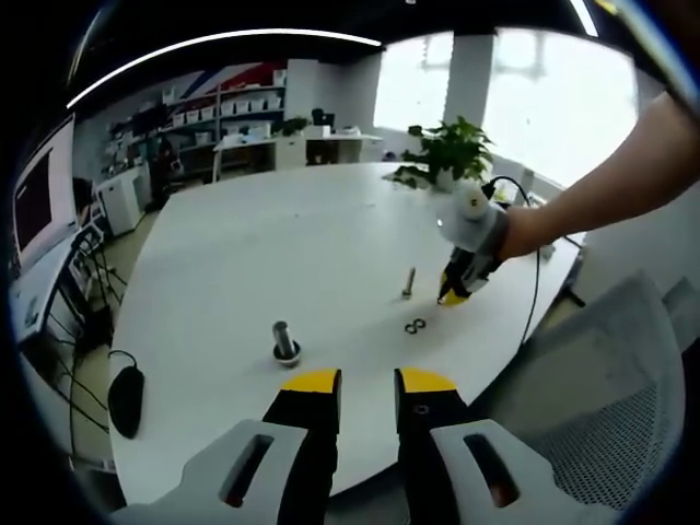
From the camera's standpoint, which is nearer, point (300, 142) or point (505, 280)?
point (505, 280)

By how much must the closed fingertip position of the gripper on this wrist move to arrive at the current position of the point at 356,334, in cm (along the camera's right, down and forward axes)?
(-1.0, 4.5, 19.9)

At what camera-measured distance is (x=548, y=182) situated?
1811 mm

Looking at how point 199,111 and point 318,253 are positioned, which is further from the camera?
point 199,111

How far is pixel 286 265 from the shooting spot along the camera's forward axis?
17.10 inches

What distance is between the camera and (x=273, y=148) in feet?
8.263

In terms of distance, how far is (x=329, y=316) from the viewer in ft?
1.133

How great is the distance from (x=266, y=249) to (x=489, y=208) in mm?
431

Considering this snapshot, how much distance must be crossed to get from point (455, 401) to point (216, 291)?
41.2 cm

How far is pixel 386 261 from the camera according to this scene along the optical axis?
1.555 ft

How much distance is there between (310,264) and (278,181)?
0.635 metres

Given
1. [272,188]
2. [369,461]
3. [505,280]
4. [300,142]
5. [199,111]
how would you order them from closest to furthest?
[369,461]
[505,280]
[272,188]
[300,142]
[199,111]

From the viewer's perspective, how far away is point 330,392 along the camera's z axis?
8.7 centimetres

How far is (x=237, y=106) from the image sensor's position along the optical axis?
340.2 centimetres

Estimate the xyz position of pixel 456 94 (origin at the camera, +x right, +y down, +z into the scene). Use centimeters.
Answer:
(121.2, -228.6, 225.4)

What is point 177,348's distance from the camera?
0.811ft

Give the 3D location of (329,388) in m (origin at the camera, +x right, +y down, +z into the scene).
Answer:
(-0.015, 0.052, 0.089)

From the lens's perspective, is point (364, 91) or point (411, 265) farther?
point (364, 91)

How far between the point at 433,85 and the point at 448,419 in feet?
12.382

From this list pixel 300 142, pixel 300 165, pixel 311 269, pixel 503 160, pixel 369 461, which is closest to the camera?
pixel 369 461

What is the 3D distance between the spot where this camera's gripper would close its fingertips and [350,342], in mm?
194

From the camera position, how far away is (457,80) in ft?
7.001

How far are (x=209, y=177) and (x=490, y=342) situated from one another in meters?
4.627

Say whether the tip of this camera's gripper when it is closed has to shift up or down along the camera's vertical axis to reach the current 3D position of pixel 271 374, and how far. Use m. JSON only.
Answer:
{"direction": "down", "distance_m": 0.085}

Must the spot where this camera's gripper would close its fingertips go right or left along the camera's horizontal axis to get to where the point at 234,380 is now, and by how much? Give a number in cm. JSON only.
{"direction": "left", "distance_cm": 16.4}

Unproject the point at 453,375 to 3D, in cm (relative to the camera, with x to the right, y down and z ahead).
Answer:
(12.1, 14.8, 27.6)

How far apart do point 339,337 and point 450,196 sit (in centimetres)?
83.4
